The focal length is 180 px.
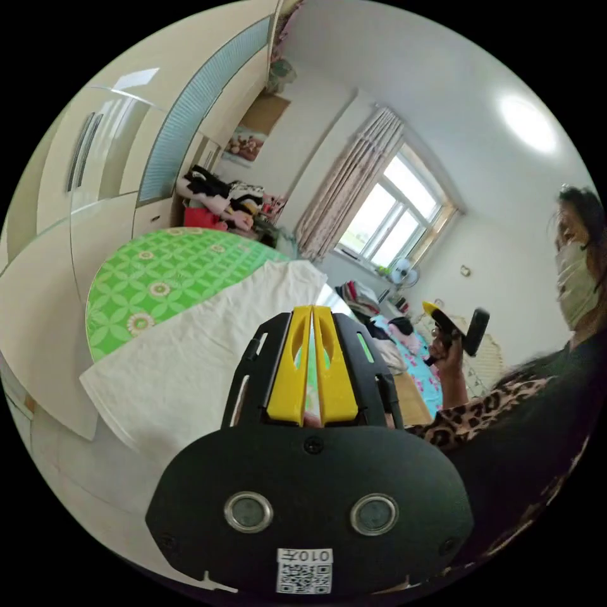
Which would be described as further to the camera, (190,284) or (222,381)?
(190,284)

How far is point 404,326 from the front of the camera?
205.1cm

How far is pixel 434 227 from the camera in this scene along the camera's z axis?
106.34 inches

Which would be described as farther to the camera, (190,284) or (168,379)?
(190,284)

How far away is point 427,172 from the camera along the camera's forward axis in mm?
1940

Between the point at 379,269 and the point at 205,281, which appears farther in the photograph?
the point at 379,269

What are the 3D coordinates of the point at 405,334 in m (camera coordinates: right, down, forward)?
(1.293, 0.330, 2.062)

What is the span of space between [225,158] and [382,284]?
314.9cm

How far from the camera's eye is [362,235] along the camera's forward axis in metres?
2.859

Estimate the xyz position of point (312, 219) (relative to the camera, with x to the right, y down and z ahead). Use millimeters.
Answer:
(95, -1128, 2086)

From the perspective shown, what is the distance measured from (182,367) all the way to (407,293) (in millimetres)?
3769

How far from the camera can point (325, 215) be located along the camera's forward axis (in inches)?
80.04

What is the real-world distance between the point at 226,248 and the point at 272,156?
71.47 inches

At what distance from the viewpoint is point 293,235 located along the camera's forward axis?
2258 mm

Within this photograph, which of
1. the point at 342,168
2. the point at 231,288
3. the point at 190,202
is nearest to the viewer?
the point at 231,288

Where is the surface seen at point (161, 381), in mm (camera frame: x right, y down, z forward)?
(-265, 134, 248)

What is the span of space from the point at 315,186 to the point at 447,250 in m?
2.688

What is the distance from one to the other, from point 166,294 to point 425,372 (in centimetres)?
228.2

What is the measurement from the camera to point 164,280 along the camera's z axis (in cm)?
41.1

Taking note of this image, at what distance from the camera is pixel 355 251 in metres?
2.902

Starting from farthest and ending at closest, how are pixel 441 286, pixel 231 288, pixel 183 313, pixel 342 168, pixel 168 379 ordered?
pixel 441 286 → pixel 342 168 → pixel 231 288 → pixel 183 313 → pixel 168 379

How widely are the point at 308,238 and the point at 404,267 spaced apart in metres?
1.571

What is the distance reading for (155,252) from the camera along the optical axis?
46.6 cm
